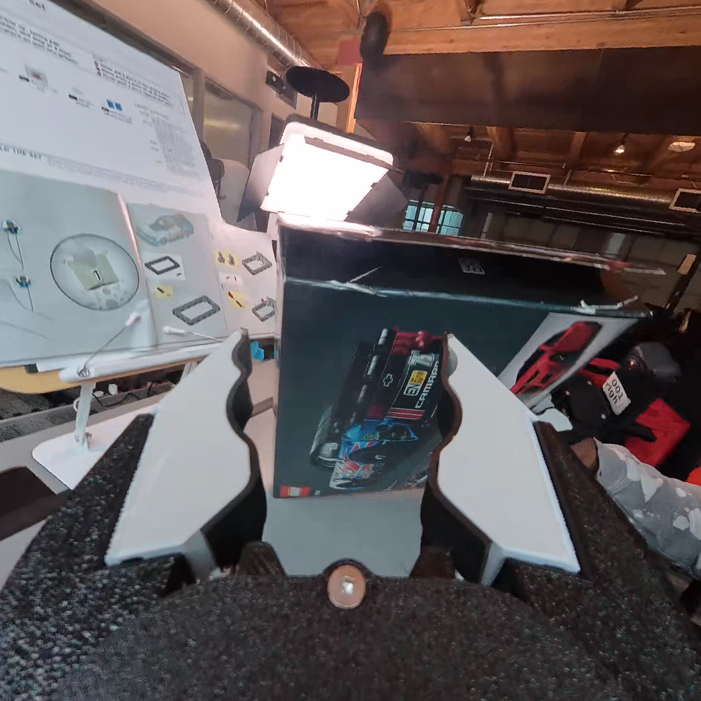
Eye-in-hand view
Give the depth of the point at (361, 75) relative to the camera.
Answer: 163.0 in
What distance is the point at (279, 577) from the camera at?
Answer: 2.0 in
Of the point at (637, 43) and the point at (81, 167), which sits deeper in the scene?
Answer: The point at (637, 43)
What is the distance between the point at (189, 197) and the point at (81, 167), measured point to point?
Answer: 5.4 in
